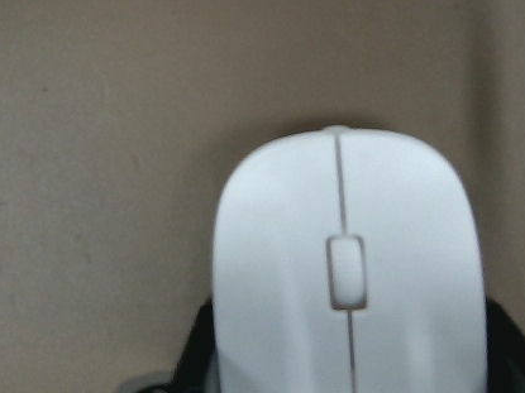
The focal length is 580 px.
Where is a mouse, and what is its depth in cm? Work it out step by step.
Position in the image: (347, 283)
Opposite edges: (213, 274), (481, 274)
Apparent size = 481 - 213 = 268 px
Physical size: about 5.7 cm
Distance from the camera = focal length * physical size / apparent size = 580 * 5.7 / 268 = 12.3 cm
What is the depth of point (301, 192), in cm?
12.4
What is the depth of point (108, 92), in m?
0.133
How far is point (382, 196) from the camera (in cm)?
12.4
